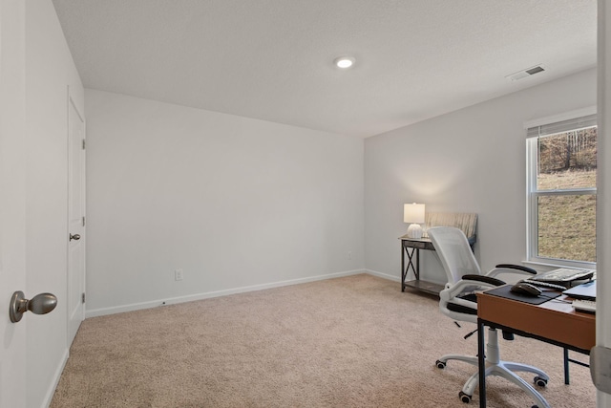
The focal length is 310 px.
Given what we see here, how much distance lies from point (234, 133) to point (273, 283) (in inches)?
83.4

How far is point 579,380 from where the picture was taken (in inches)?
79.3

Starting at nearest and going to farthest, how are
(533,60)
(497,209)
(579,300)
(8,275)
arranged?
(8,275), (579,300), (533,60), (497,209)

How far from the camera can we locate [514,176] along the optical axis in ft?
10.9

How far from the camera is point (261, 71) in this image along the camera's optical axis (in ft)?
9.21

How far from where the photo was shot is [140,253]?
3451 mm

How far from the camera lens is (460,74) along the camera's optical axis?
2.85 meters

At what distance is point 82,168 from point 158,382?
2.16m

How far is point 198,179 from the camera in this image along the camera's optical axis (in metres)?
3.81

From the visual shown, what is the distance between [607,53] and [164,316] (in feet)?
11.9

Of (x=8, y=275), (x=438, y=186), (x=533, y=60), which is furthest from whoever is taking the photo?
(x=438, y=186)

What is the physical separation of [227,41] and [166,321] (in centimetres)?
262

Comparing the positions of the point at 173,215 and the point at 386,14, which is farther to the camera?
the point at 173,215

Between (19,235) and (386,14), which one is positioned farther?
(386,14)

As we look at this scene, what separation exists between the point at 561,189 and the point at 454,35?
6.36ft

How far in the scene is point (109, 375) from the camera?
6.93 feet

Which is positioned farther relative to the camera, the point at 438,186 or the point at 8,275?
the point at 438,186

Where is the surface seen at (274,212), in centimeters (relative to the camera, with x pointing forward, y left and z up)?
(441, 44, -12)

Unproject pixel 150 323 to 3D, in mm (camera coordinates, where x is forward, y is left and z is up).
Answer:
(3020, 1512, -1163)

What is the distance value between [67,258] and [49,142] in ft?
2.97

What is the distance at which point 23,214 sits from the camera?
729 millimetres

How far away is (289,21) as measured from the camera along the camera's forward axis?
2.09m

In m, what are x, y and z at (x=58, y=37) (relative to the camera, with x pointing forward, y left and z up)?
(2.09, 1.66, 1.12)
